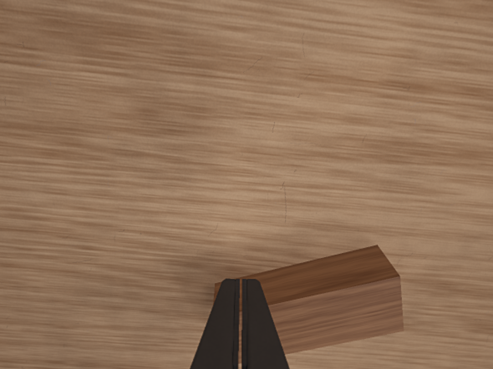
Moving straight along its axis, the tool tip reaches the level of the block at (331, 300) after 2 cm.
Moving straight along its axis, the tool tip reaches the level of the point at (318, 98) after 5 cm.
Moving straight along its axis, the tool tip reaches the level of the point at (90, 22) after 5 cm.
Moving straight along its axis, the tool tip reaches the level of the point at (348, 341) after 2 cm.
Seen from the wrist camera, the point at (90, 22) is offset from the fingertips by 7 cm to the left.
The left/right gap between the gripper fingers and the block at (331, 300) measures 5 cm to the right.
